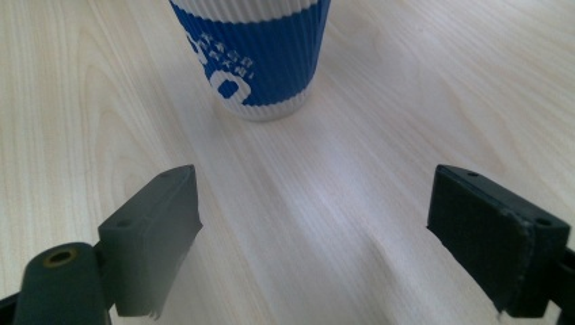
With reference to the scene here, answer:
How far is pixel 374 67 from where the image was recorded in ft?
0.61

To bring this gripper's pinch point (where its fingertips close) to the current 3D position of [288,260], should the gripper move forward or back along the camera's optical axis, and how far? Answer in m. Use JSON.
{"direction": "forward", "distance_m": 0.018}

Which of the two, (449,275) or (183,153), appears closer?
(449,275)

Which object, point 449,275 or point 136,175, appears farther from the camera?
point 136,175

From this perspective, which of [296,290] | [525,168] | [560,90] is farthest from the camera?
[560,90]

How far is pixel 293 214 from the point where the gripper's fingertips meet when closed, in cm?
3.4

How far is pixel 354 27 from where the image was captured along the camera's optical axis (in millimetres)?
206

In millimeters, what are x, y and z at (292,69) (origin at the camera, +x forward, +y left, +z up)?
(135, -2, 42)

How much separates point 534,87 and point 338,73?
118mm

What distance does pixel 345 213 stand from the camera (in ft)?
0.46

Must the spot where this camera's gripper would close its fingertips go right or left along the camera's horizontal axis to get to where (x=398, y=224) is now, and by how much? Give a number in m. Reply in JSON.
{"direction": "right", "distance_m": 0.043}

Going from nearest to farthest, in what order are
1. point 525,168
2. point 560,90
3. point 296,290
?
point 296,290, point 525,168, point 560,90

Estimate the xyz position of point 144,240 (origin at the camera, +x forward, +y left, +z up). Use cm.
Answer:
(6.3, 3.1, -1.7)

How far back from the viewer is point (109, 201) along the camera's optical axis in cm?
14.4

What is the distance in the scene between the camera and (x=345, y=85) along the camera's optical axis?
0.18m

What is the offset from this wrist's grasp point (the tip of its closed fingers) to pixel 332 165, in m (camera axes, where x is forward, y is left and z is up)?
(0.041, -0.015, 0.005)

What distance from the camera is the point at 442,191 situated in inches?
3.42

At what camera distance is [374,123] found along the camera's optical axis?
166 millimetres

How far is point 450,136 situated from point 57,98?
231mm

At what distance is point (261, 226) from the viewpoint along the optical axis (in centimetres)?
13.8

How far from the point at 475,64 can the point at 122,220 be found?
21.2 cm

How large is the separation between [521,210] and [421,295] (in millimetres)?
72

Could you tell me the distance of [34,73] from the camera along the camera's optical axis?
7.42 inches

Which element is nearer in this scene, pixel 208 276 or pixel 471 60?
pixel 208 276

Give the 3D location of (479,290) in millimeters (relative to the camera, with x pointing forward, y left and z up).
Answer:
(123, -81, -54)

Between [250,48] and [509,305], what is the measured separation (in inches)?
4.44

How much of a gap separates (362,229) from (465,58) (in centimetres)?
13.7
